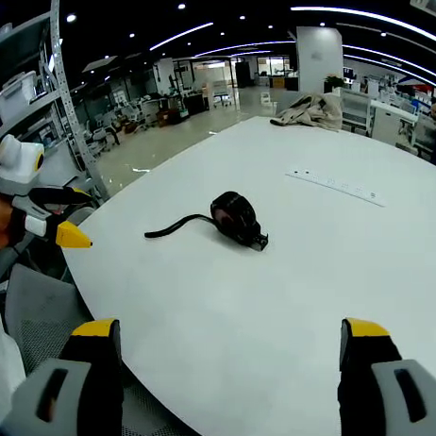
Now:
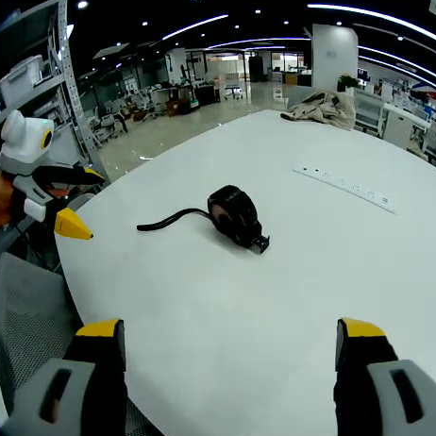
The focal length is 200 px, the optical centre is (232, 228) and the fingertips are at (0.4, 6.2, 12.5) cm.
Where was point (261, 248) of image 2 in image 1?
[261, 246]
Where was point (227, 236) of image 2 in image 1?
[230, 237]
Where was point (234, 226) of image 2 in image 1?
[235, 225]
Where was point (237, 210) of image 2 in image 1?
[238, 213]
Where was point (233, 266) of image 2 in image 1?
[236, 267]
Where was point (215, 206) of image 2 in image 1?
[218, 210]
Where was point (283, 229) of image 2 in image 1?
[282, 230]
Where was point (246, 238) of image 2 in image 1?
[247, 237]
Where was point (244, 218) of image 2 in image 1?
[245, 219]
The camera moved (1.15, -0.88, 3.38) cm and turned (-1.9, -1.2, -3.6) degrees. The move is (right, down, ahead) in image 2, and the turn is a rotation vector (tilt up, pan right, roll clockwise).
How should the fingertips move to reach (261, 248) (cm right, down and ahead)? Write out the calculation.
Match in image 1: (261, 246)
Lens distortion: small
Without the rotation = (261, 246) rotated by (1.9, 1.2, 3.6) degrees = (264, 241)
Disparity in y = 241 - 248 = -7 px, too small to triangulate
Depth: about 31.5 cm
Right of the camera: about 4.7 cm
Down from the camera: about 3.3 cm
From the fingertips = (right, down, depth) - fingertips = (4.7, 3.3, 31.5) - (0.4, 6.2, 12.5) = (4.3, -2.9, 19.0) cm
Between the fingers? no
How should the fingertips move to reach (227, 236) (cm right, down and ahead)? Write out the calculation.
Match in image 1: (230, 237)
Lens distortion: small
Without the rotation = (230, 237) rotated by (1.9, 1.2, 3.6) degrees = (234, 230)
Disparity in x = 234 - 227 = 7 px, too small to triangulate
Depth: about 34.3 cm
Right of the camera: about -0.7 cm
Down from the camera: about 1.4 cm
From the fingertips = (right, down, depth) - fingertips = (-0.7, 1.4, 34.3) - (0.4, 6.2, 12.5) = (-1.1, -4.8, 21.8) cm
Between the fingers? no
